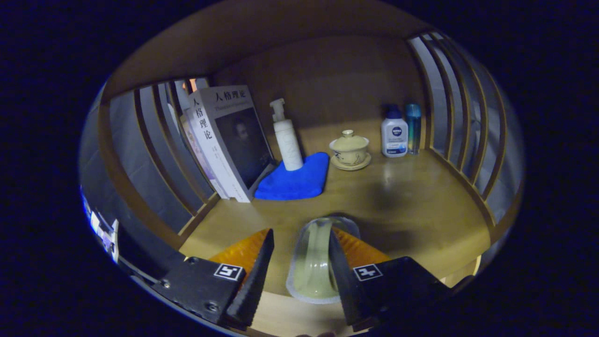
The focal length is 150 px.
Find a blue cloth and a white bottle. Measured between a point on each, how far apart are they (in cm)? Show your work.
Blue cloth: at (288, 185), depth: about 27.4 cm
White bottle: at (394, 125), depth: about 26.3 cm
Offset across the image: about 26.1 cm
Depth offset = 27.4 - 26.3 = 1.1 cm
Straight-line distance = sqrt(offset across the image^2 + depth offset^2) = sqrt(26.1^2 + 1.1^2) = 26.1 cm
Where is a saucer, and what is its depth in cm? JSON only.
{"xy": [338, 164], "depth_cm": 30.9}
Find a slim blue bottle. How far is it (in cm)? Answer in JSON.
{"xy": [412, 109], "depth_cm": 23.5}
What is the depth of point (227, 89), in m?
0.230
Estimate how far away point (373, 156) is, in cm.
33.4
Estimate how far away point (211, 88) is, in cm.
19.0
